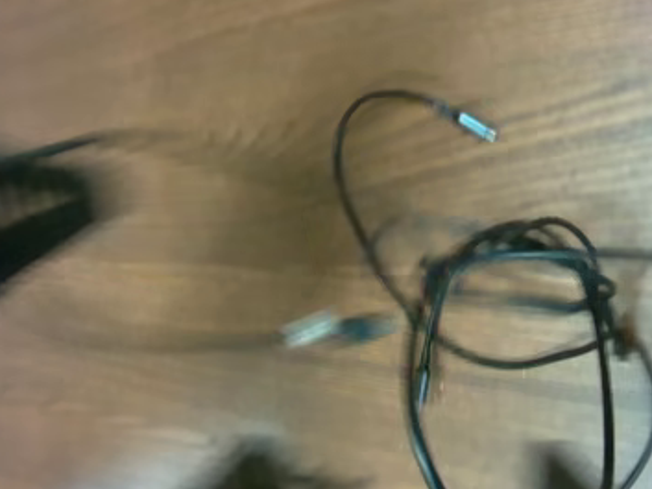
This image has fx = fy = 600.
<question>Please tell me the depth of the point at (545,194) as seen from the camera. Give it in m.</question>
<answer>about 0.375 meters</answer>
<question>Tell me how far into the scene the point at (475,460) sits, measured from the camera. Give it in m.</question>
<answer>about 0.414 meters</answer>
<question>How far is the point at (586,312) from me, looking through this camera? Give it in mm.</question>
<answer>about 361 millimeters</answer>
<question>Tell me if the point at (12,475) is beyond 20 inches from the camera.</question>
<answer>yep</answer>
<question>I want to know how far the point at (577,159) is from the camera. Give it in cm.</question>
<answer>about 36.1 centimeters</answer>
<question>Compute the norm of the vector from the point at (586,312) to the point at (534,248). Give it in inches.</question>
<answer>about 2.1 inches</answer>
